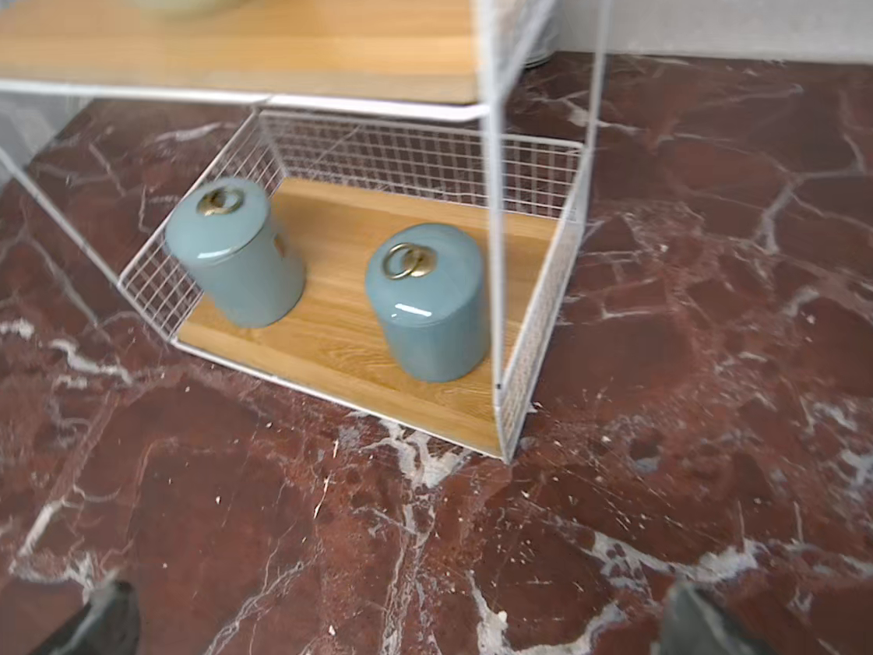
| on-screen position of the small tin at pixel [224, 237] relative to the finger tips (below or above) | above |
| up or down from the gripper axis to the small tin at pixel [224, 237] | down |
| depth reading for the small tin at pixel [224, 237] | 14.6in |
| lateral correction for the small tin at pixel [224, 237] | left |
